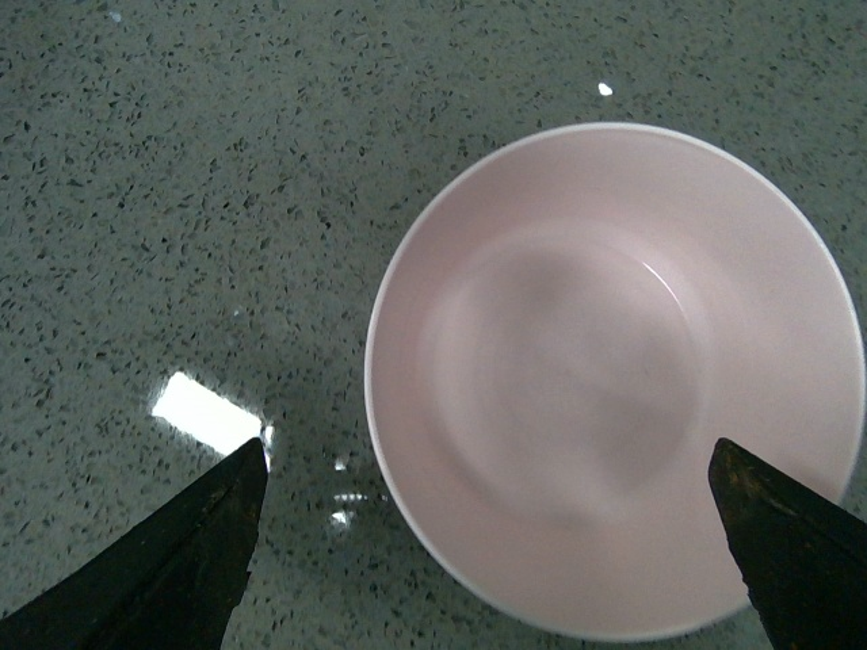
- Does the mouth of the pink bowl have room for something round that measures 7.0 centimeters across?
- Yep.
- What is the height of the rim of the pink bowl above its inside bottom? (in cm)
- 4.4 centimeters.
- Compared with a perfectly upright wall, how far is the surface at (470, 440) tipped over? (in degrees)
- 90°.
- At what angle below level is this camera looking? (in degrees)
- 83°.
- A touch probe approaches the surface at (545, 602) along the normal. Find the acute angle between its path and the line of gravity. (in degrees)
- 68°.
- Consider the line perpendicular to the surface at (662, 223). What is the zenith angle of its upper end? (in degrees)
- 70°.
